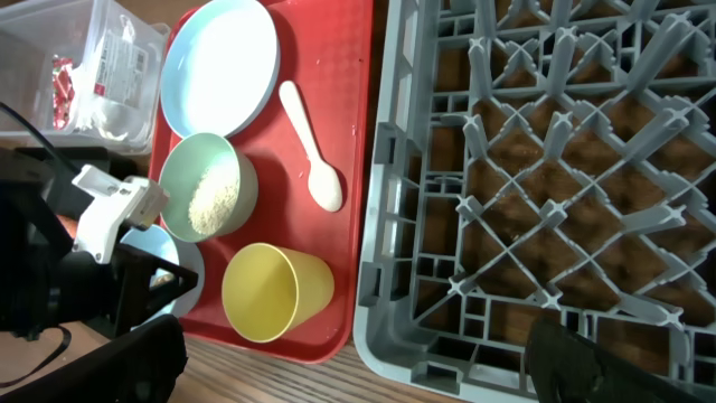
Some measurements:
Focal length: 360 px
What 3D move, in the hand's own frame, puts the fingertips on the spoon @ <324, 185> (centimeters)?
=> left by 3.1 centimeters / down by 6.6 centimeters / forward by 26.5 centimeters
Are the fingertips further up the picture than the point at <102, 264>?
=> no
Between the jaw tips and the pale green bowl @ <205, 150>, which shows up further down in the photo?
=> the jaw tips
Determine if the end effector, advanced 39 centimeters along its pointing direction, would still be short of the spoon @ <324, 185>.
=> no
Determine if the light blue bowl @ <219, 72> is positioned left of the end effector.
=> yes
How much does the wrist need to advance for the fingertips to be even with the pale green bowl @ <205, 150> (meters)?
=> 0.322 meters
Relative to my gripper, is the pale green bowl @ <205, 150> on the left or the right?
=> left
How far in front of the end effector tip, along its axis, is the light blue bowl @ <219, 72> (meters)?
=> 0.404 meters
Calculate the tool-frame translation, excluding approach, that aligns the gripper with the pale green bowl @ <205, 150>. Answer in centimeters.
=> left by 17.1 centimeters / down by 4.7 centimeters
